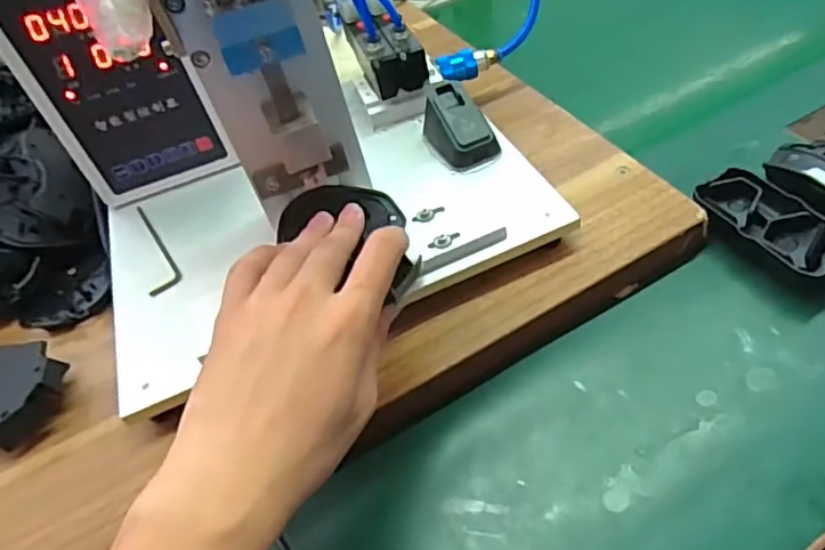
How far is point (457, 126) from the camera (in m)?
0.48
